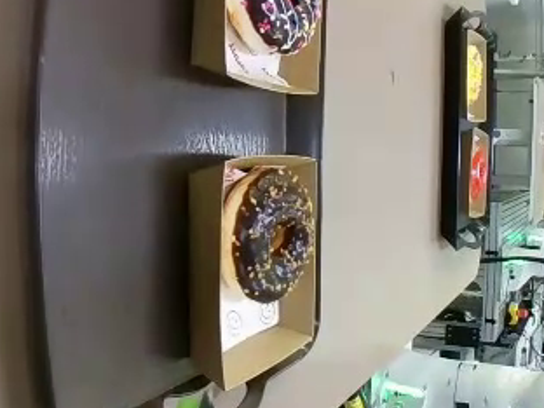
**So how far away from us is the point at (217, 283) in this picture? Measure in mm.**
385

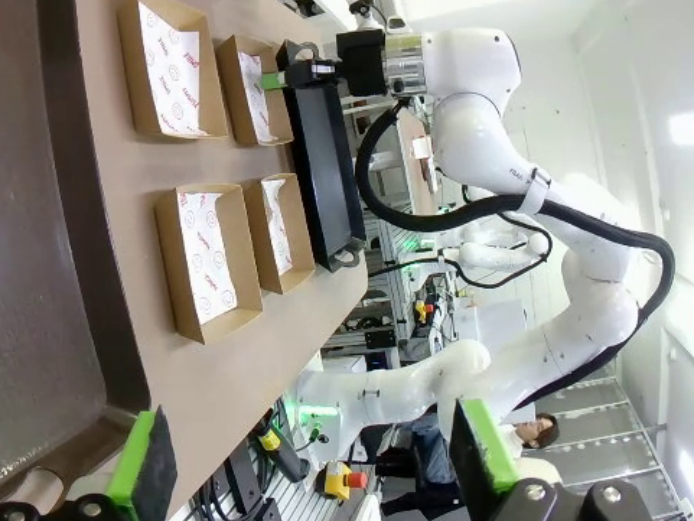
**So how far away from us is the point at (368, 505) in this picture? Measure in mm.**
1245

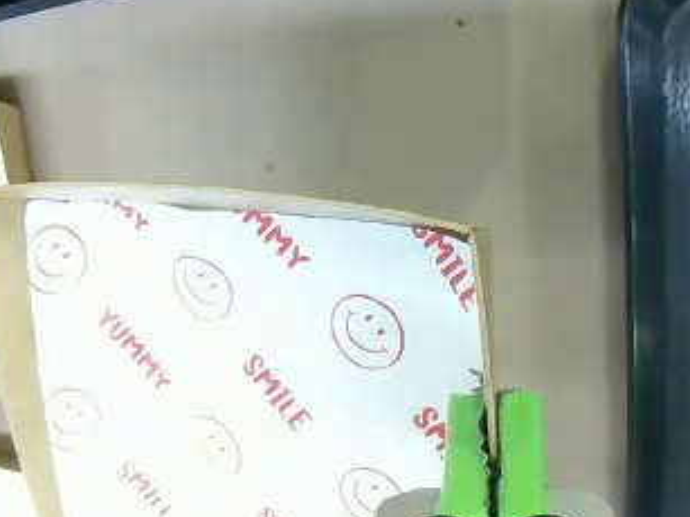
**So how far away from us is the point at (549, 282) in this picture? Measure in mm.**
332

